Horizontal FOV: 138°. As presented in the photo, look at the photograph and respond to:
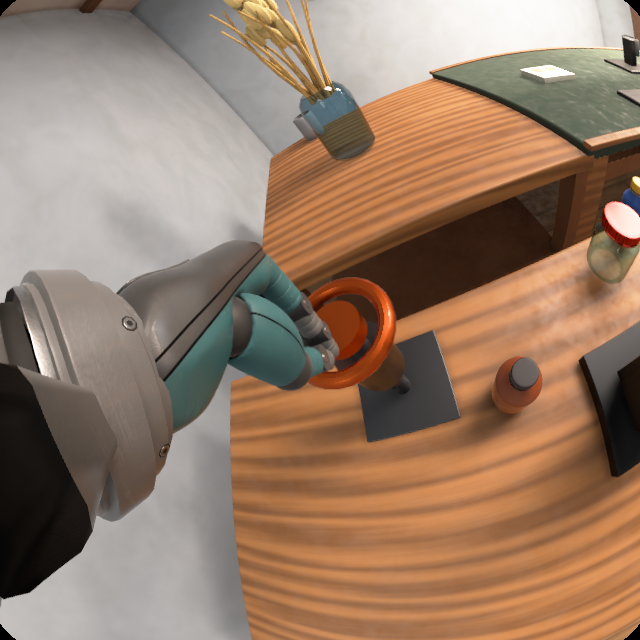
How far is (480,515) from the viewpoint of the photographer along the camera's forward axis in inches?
10.42

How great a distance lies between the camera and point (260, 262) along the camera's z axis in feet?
0.389

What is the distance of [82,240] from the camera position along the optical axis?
25.49 inches

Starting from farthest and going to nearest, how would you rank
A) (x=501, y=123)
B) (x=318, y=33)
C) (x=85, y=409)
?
(x=318, y=33)
(x=501, y=123)
(x=85, y=409)

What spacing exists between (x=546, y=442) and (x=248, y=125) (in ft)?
11.746

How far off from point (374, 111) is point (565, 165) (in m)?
0.915

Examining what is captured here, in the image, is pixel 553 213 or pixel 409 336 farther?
pixel 553 213

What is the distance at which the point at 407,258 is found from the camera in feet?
3.603

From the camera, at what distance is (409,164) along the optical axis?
2.204 feet

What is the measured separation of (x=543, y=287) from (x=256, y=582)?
0.818m

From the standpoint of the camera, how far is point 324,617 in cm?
26.9

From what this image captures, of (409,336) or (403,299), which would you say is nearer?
(409,336)

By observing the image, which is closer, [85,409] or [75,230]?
[85,409]

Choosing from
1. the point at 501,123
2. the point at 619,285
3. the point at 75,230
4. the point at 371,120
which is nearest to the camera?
the point at 619,285

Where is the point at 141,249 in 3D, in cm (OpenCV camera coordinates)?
(-73.4, -29.0, 89.8)

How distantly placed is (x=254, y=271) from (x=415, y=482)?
401mm

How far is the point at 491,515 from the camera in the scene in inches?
10.06

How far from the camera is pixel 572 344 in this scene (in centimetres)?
28.9

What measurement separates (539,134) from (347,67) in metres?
2.767

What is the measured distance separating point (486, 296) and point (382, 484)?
36.8 cm

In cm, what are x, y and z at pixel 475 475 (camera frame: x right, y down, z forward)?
(23.0, 23.0, 30.0)

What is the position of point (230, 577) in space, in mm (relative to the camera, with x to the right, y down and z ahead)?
(-333, 958, 617)

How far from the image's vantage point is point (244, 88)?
2107 mm
